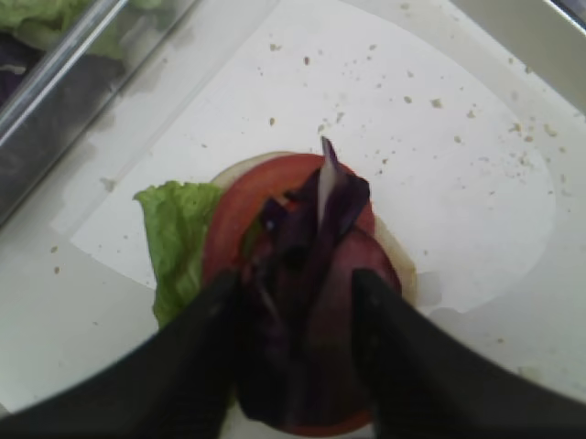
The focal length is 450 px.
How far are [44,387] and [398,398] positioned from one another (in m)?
0.156

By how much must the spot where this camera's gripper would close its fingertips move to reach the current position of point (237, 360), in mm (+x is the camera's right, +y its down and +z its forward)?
(-17, 18, 5)

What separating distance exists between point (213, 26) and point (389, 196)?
9.5cm

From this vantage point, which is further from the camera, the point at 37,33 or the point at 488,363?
the point at 37,33

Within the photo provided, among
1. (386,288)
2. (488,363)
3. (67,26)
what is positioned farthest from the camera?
(67,26)

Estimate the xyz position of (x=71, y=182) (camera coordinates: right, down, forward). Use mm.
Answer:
(-87, -6, 177)

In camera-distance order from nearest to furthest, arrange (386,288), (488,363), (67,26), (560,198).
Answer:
(488,363)
(386,288)
(67,26)
(560,198)

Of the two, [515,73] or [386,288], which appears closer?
[386,288]

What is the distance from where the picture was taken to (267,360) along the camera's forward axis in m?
0.123

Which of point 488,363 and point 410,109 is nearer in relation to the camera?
point 488,363

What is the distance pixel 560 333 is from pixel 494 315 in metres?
0.025

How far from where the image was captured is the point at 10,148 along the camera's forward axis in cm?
13.8

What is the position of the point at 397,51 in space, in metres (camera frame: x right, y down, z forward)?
(0.040, -0.056, 0.173)

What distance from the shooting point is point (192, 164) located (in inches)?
6.90

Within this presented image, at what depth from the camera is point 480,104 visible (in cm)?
17.2

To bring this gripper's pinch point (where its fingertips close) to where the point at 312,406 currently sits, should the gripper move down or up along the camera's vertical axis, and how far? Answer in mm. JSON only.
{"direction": "down", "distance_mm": 31}

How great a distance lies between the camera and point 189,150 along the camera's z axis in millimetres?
175

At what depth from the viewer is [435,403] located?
61 mm

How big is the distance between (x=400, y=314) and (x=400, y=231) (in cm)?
8.4

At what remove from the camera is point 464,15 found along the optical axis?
0.173 m

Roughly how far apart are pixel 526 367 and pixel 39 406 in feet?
0.546

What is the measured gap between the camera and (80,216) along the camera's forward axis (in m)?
0.177

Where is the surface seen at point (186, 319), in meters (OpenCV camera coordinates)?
(-0.022, 0.024, 0.090)

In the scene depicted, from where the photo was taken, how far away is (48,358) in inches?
6.96

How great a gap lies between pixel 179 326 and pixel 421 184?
115 mm

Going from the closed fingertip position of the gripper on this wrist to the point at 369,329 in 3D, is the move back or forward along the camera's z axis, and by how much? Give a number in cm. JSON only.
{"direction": "back", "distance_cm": 1.9}

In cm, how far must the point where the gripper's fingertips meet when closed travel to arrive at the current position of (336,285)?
1.7
